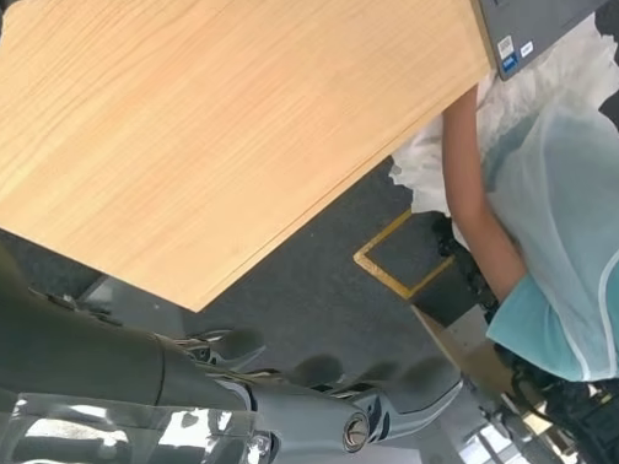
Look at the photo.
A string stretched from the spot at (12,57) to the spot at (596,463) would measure 1747 millimetres.
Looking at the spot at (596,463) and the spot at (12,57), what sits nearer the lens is the spot at (12,57).
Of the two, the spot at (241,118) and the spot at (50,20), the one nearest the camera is the spot at (50,20).
